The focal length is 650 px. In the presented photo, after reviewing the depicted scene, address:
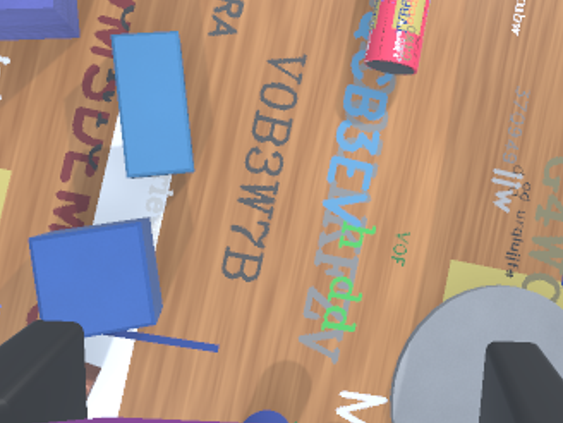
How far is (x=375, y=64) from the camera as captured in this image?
241 millimetres

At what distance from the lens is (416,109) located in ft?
0.836

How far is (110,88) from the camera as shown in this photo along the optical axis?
243 mm

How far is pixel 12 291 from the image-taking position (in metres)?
0.242

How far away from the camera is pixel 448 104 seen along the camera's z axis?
10.08 inches

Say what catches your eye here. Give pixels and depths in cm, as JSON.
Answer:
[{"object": "coaster", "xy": [455, 367], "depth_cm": 25.6}, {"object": "block", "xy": [98, 275], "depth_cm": 21.2}]

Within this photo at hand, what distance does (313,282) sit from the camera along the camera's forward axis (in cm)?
25.3

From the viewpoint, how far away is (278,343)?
25.3 centimetres

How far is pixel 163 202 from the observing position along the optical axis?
9.69 inches
